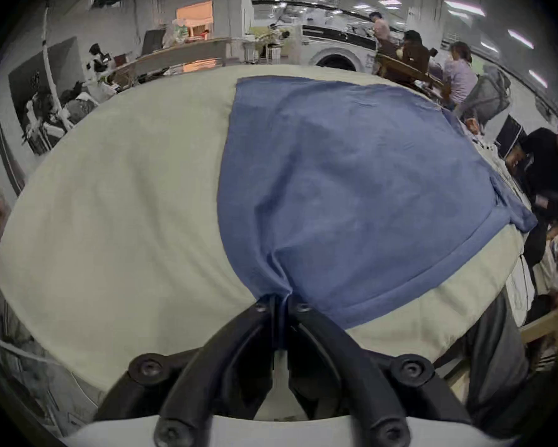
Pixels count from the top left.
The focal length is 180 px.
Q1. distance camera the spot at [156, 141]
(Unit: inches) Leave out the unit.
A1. 7.4

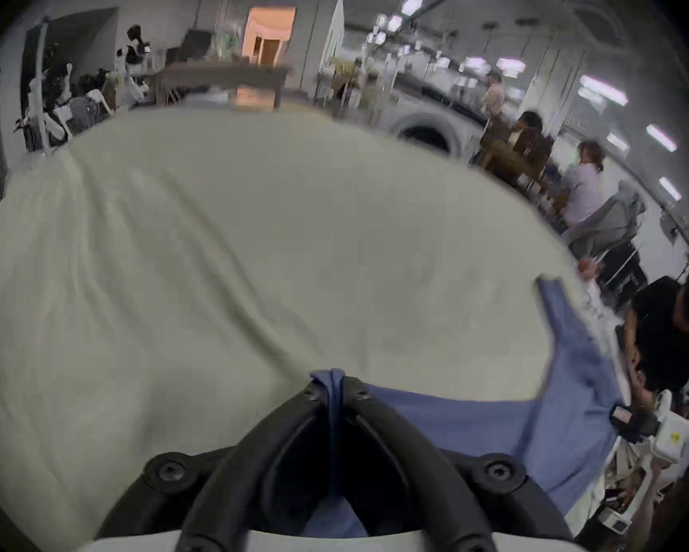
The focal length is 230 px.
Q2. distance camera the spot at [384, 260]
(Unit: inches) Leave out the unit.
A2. 9.2

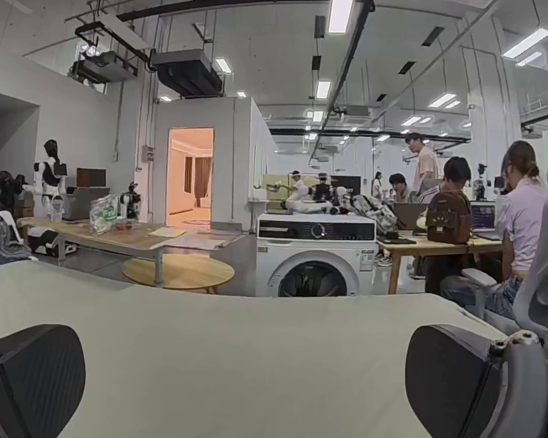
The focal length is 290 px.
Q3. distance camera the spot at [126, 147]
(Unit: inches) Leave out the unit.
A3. 220.1

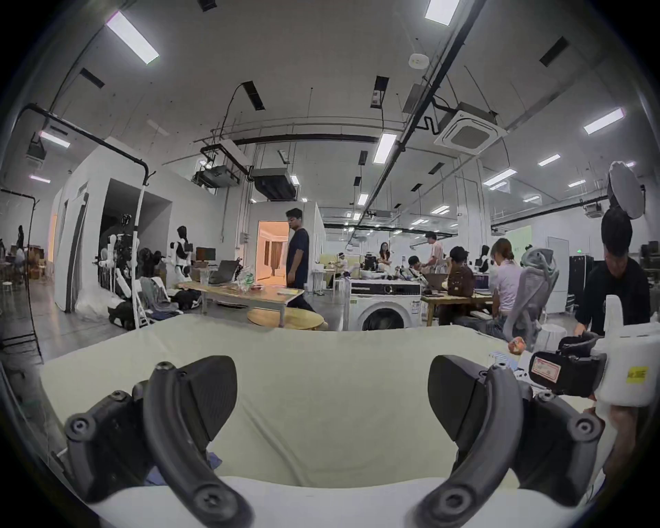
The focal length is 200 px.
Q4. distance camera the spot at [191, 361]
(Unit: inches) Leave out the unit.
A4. 21.6

